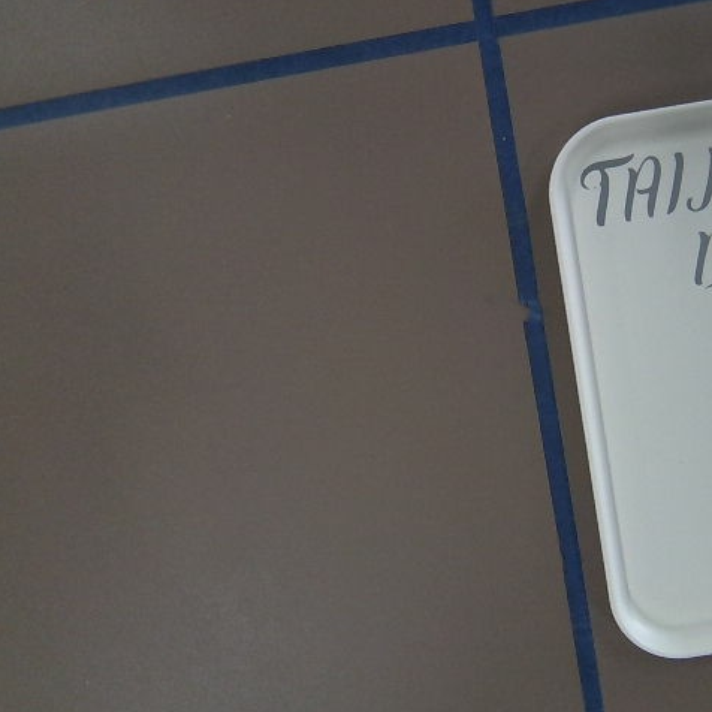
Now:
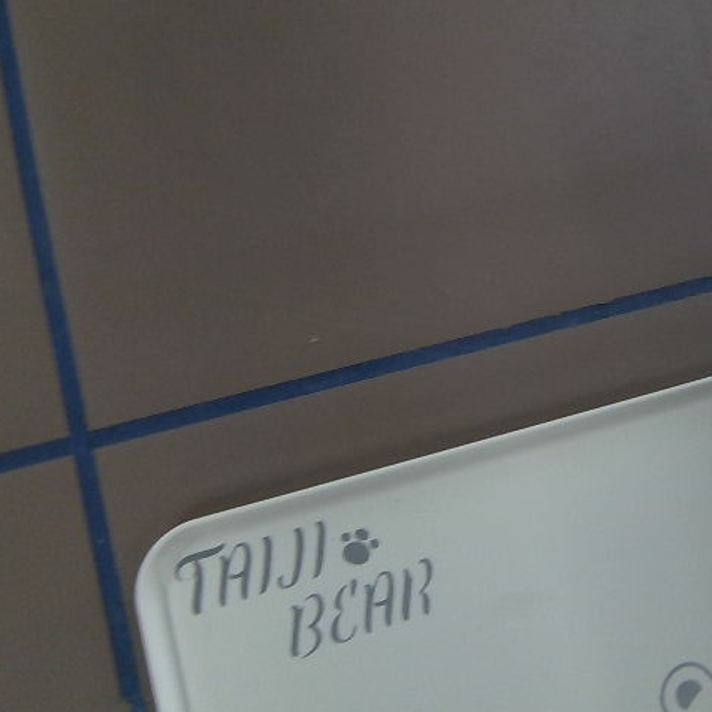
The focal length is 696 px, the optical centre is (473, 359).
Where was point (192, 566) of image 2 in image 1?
[598, 174]
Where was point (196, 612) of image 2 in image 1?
[600, 223]
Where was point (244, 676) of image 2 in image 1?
[642, 299]
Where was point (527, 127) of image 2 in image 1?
out of view
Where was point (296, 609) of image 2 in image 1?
[704, 235]
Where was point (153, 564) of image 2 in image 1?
[564, 163]
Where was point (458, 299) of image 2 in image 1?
out of view
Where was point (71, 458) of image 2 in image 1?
[476, 44]
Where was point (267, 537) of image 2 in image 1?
[679, 153]
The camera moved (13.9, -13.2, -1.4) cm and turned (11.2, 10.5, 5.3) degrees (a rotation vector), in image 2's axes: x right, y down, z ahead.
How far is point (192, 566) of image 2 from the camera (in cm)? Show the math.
Match in image 1: (598, 174)
Lens distortion: small
With the camera's turn undone = (598, 174) rotated by (-11.2, -10.5, -5.3) degrees = (456, 311)
Shift in x = 456 - 192 = 264 px
Pixels from centre = 456 - 473 = -17 px
Depth = (focal length * move right - pixels from centre * move ahead) / shift = (696 * 13.9 - (-17) * (-1.4)) / 264 = (9674.4 - 23.8) / 264 = 9650.6 / 264 = 36.6 cm
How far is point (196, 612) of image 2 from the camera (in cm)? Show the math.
Match in image 1: (600, 223)
Lens distortion: small
With the camera's turn undone = (600, 223) rotated by (-11.2, -10.5, -5.3) degrees = (463, 357)
Shift in x = 463 - 196 = 267 px
Pixels from centre = 463 - 473 = -10 px
Depth = (focal length * move right - pixels from centre * move ahead) / shift = (696 * 13.9 - (-10) * (-1.4)) / 267 = (9674.4 - 14) / 267 = 9660.4 / 267 = 36.2 cm
